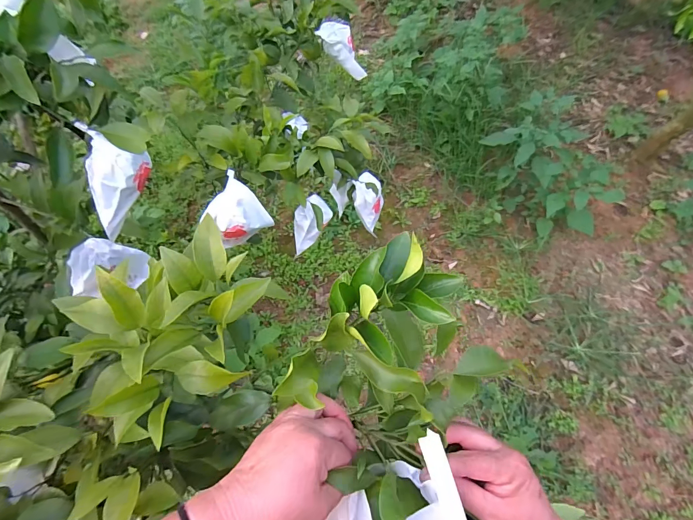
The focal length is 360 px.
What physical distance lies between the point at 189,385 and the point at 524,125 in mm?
1327

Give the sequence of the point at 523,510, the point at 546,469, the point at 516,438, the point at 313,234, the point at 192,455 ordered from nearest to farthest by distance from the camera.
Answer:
the point at 523,510
the point at 192,455
the point at 313,234
the point at 546,469
the point at 516,438

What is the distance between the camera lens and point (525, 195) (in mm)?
1519

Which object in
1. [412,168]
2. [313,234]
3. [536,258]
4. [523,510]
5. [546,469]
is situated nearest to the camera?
[523,510]

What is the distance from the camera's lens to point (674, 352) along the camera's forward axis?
129.7 cm

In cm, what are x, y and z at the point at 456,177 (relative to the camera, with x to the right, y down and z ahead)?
(50.1, -37.6, 166.0)

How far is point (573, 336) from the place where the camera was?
1.345 metres

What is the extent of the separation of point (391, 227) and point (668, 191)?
124.2 cm

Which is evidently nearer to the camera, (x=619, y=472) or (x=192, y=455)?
(x=192, y=455)

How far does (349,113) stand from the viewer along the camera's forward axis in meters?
0.779

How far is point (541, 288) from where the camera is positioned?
1.423 meters

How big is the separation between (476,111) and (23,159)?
150.5cm

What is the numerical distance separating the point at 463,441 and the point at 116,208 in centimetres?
56.4

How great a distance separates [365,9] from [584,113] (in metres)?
1.485

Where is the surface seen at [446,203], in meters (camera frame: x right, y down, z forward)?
(0.454, -0.258, 1.652)

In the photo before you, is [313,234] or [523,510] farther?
[313,234]

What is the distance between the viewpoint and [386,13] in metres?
2.345

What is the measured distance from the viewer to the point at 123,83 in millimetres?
2255

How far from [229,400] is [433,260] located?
1.285 meters

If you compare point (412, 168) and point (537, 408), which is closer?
point (537, 408)

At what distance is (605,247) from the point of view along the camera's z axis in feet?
4.917

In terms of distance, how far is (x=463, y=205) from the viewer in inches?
63.48

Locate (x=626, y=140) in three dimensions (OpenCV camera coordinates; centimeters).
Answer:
(133.8, -56.8, 173.4)
